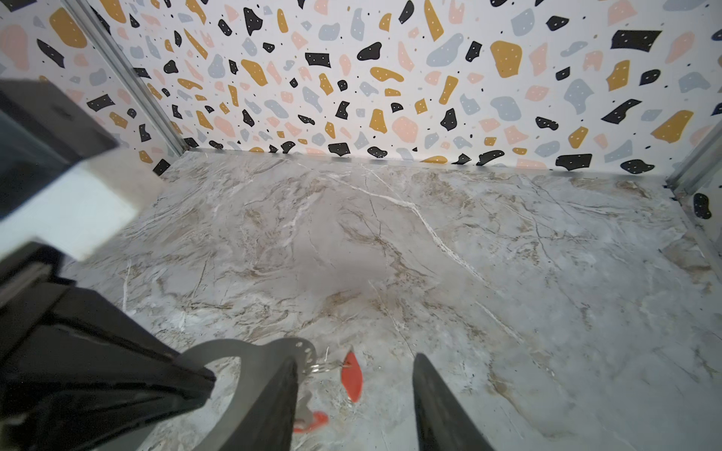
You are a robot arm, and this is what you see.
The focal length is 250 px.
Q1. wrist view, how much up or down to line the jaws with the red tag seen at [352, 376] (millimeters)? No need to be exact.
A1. 224 mm down

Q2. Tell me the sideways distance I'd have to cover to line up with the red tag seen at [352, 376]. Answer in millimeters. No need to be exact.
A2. 1 mm to the left

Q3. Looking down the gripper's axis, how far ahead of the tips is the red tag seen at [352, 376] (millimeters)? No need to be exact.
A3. 146 mm

